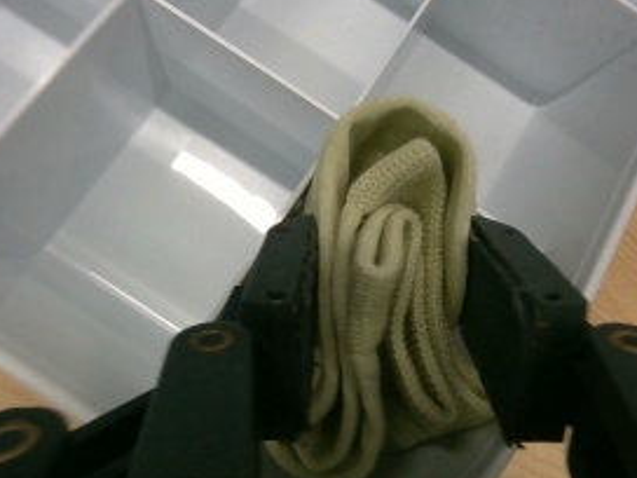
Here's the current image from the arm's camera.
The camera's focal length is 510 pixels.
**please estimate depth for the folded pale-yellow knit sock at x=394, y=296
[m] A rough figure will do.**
0.09 m

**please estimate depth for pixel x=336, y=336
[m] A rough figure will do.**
0.09 m

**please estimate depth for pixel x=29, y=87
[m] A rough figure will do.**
0.17 m

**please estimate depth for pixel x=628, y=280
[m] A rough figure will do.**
0.19 m

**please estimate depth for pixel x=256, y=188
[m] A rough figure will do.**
0.17 m

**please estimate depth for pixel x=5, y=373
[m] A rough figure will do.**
0.16 m

